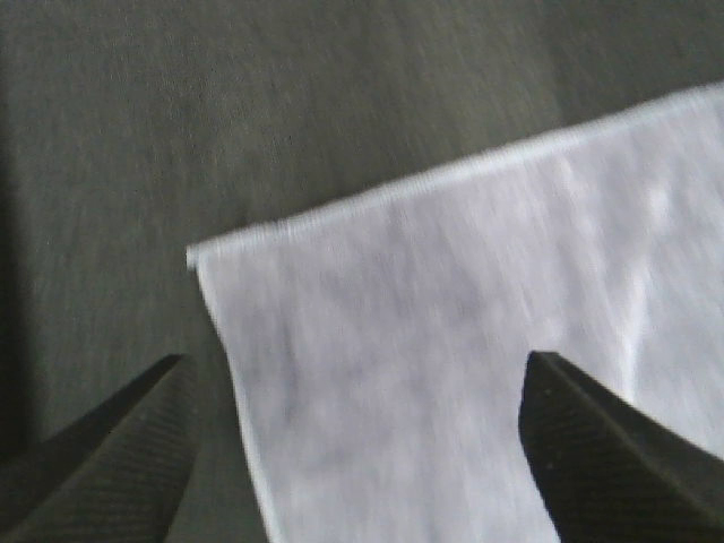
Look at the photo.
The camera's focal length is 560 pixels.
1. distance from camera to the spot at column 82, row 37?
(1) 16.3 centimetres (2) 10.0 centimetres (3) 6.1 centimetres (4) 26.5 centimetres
(4)
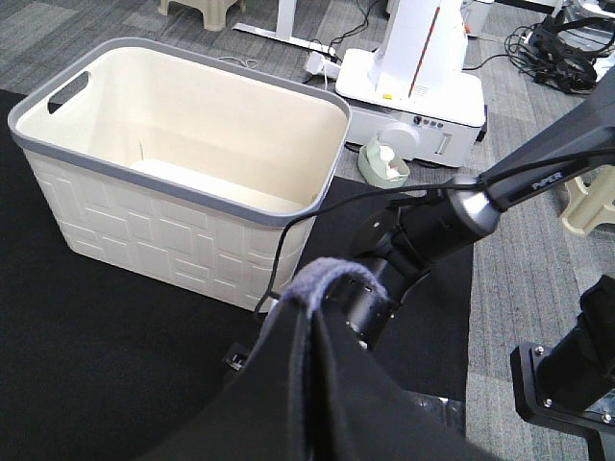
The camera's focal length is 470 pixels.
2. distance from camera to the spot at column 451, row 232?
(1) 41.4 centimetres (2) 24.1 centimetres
(1)
